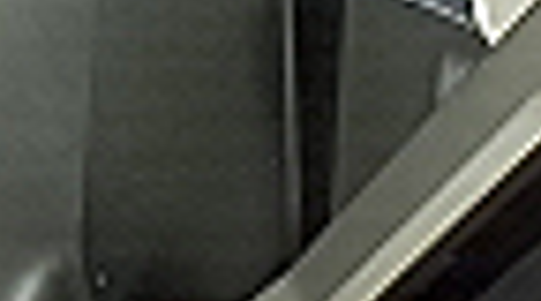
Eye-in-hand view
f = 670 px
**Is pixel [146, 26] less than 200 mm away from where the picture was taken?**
no

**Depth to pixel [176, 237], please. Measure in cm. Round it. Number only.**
41

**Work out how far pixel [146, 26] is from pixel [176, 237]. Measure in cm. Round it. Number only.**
13

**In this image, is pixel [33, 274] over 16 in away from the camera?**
no

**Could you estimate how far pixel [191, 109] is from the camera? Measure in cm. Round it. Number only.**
42

